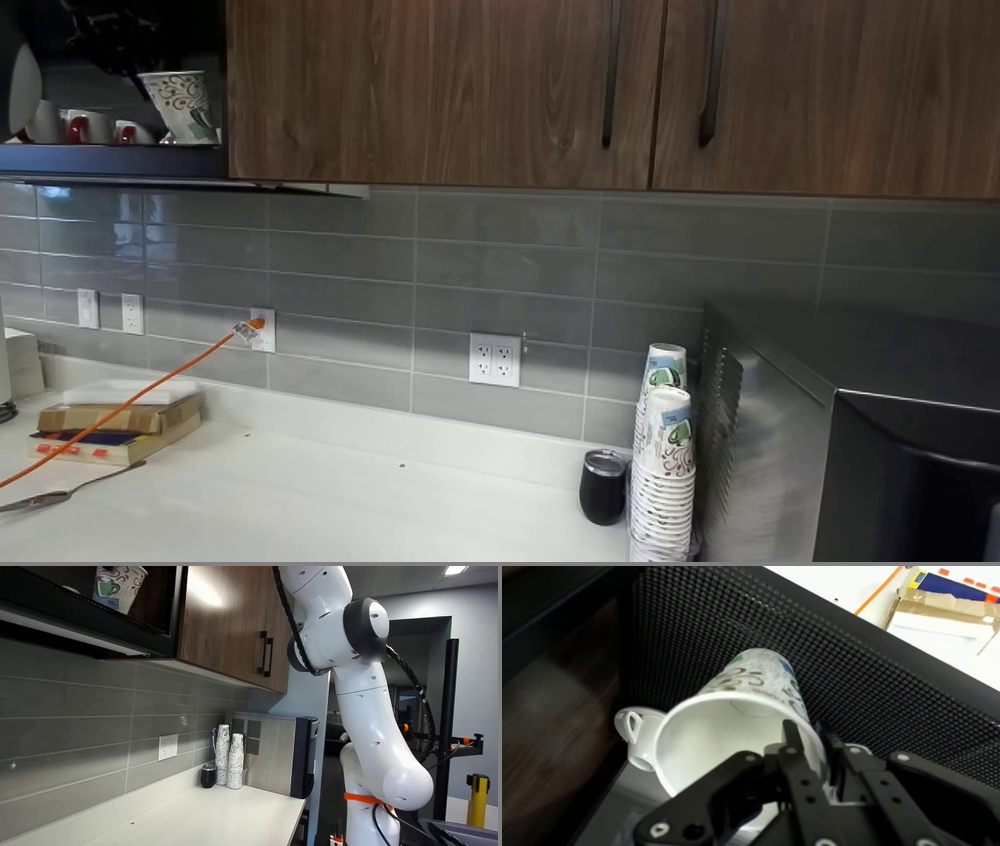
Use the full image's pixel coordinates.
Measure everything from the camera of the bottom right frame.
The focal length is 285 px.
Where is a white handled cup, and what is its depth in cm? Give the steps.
Pixel: (645, 736)
Edges: (630, 762), (642, 706)
Apparent size = √((642 − 630)² + (762 − 706)²) = 57 px
Real size ≈ 6.9 cm
Distance from the camera = focal length × real size ÷ apparent size = 285 × 6.9 ÷ 57 = 34.5 cm
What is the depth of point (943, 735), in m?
0.243
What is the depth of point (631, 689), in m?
0.310
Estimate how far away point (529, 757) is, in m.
0.227
